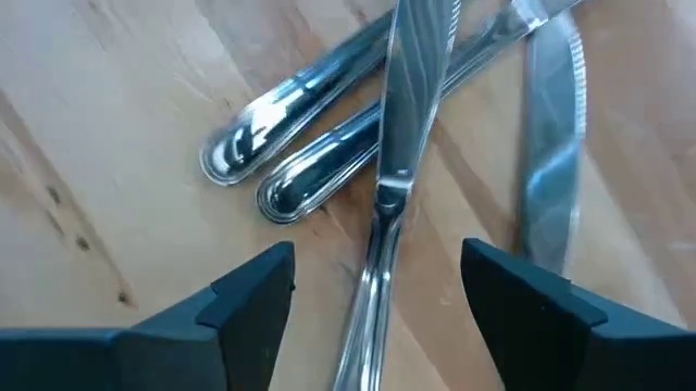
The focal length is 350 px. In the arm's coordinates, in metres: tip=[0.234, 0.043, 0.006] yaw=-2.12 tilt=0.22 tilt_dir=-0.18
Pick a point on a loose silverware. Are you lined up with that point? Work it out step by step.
Loose silverware: pixel (393, 129)
Spot straight below the gripper: (380, 243)
Gap right in the picture ≈ 0.003 m
Gap up in the picture ≈ 0.038 m
Picture right, in the arm's axes = (cos(yaw), sin(yaw)) = (cos(-2.12), sin(-2.12)) = (-0.522, -0.853)
Picture up, in the arm's axes = (-sin(yaw), cos(yaw)) = (0.853, -0.522)
Move = gap right * picture right + gap up * picture up = 0.003 * (-0.522, -0.853) + 0.038 * (0.853, -0.522) = (0.031, -0.022) m
New position = tip + move = (0.234, 0.043) + (0.031, -0.022) = (0.265, 0.021) m
Length of the move = sqrt(0.031^2 + (-0.022)^2) = 0.038 m
Lined up (within 0.02 m)? 0.038 >= 0.02, so no
